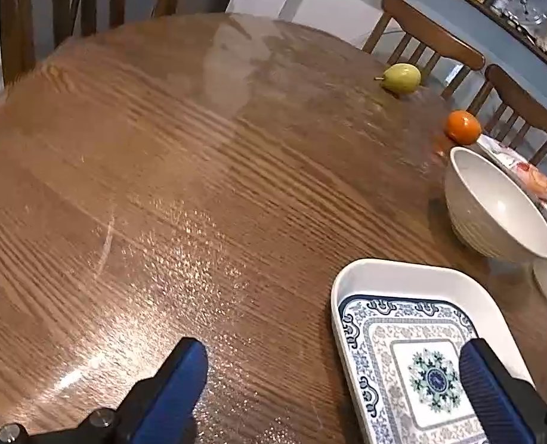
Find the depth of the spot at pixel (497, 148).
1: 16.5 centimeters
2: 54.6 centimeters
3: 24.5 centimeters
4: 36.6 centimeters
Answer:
2: 54.6 centimeters
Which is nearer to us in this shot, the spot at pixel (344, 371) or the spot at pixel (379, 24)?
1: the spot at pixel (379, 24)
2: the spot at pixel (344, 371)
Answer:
2: the spot at pixel (344, 371)
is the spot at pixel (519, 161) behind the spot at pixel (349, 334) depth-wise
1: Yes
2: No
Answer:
1: Yes
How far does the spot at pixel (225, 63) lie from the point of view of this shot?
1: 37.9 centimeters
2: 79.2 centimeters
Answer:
1: 37.9 centimeters
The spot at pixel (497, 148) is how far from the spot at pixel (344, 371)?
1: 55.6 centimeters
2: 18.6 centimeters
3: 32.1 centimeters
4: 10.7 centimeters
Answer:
1: 55.6 centimeters
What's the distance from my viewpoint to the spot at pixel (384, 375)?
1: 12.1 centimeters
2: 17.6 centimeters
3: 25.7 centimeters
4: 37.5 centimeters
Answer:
2: 17.6 centimeters
